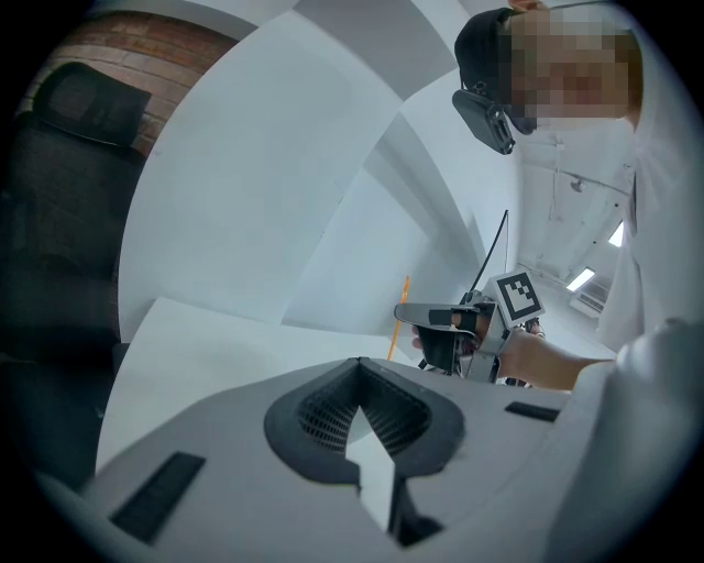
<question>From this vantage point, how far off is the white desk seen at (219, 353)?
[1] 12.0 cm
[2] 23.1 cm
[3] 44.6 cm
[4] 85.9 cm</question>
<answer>[2] 23.1 cm</answer>
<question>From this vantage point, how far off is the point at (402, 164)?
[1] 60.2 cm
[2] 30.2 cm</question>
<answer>[1] 60.2 cm</answer>
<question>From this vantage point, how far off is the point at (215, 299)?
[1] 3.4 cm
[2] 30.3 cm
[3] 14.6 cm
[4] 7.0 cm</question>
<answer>[2] 30.3 cm</answer>
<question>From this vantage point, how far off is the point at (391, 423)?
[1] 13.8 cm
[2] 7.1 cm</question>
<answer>[2] 7.1 cm</answer>
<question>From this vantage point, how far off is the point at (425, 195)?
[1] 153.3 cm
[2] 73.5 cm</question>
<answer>[2] 73.5 cm</answer>
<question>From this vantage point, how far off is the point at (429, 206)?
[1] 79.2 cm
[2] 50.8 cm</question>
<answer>[1] 79.2 cm</answer>
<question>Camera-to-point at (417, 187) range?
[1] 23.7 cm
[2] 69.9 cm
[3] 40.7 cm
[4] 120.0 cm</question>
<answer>[2] 69.9 cm</answer>
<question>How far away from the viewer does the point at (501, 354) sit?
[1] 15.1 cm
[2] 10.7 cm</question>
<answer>[1] 15.1 cm</answer>
